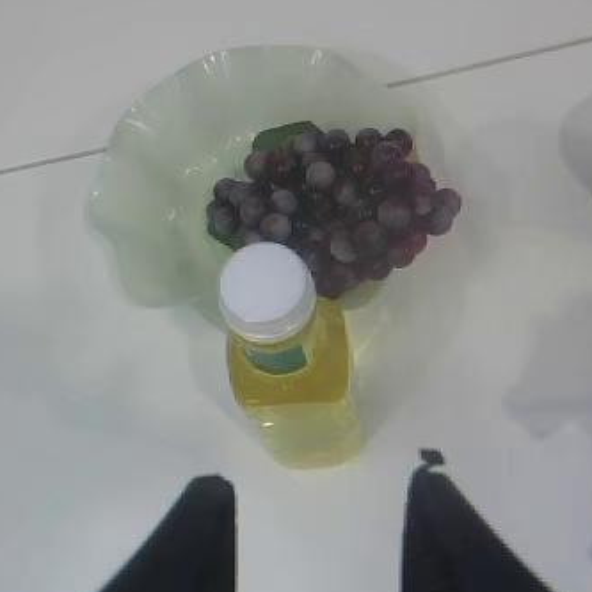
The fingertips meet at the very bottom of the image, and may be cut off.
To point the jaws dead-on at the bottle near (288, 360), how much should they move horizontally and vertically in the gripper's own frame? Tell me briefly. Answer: The gripper should go 11 mm left and 91 mm down.
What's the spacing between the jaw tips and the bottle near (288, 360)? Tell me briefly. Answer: The bottle near (288, 360) is 282 mm away.
